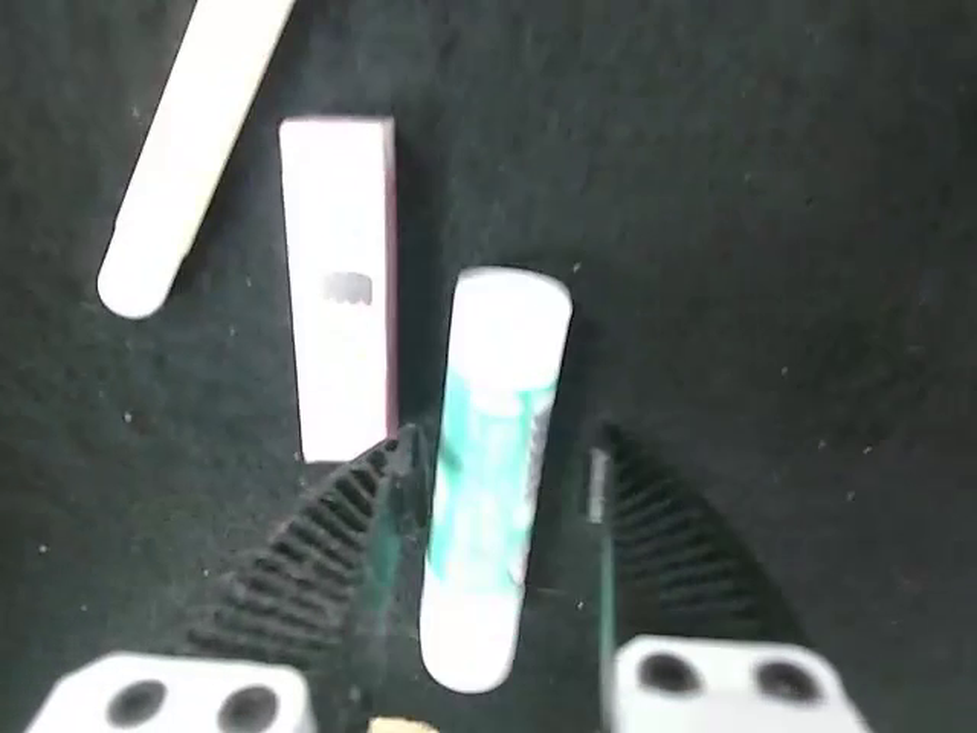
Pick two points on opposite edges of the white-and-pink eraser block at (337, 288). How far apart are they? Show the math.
True size ≈ 1.8 cm
Edge pixels: (290, 289), (394, 287)
Apparent size = √((394 − 290)² + (289 − 287)²) = 104 px
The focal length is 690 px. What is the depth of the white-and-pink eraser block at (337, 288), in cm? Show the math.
Distance from the camera = focal length × true size ÷ apparent size = 690 × 1.8 ÷ 104 = 11.9 cm
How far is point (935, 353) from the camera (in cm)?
13.8
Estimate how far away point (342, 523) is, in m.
0.10
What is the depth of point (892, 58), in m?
0.12
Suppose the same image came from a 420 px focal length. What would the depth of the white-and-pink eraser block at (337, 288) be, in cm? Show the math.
Distance from the camera = focal length × true size ÷ apparent size = 420 × 1.8 ÷ 104 = 7.3 cm
